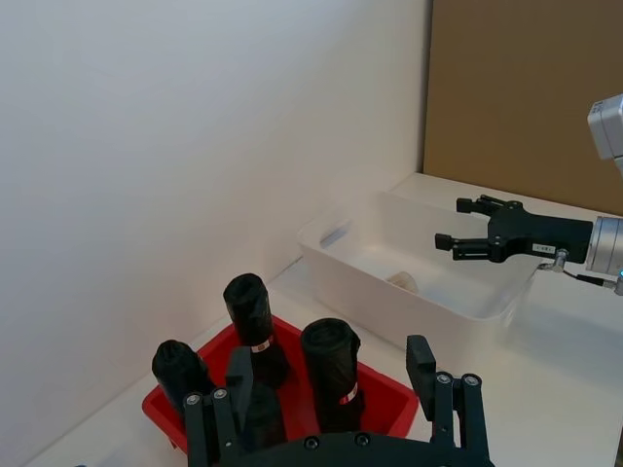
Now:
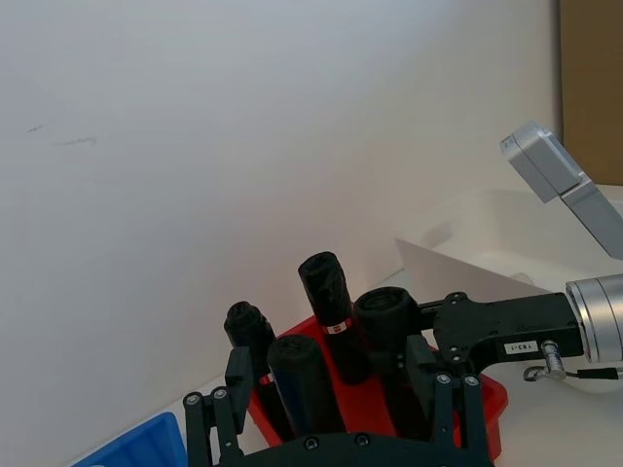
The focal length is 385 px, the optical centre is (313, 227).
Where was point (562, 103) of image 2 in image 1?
[425, 105]
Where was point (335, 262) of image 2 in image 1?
[261, 287]
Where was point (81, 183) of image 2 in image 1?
out of view
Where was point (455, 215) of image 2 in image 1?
[347, 215]
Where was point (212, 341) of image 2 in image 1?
[108, 363]
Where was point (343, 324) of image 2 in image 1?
[266, 342]
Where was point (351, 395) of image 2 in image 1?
hidden
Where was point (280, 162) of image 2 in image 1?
[185, 166]
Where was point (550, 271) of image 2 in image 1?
[421, 266]
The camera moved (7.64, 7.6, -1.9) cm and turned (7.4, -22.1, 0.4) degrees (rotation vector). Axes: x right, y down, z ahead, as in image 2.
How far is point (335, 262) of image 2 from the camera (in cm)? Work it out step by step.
In image 1: (261, 287)
Lens distortion: small
Corrected for the turn = (261, 287) rotated by (-7.4, 22.1, -0.4) degrees = (413, 342)
Parallax in y = 342 - 262 = 80 px
Pixels from centre = 342 - 227 = 115 px
Depth = (focal length * move down - pixels from centre * move ahead) / parallax = (385 * 7.6 - 115 * (-1.9)) / 80 = (2926 - (-218.5)) / 80 = 3144.5 / 80 = 39.3 cm
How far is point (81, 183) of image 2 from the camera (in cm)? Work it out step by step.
In image 1: out of view, so can't triangulate
Estimated depth ≈ 41.1 cm
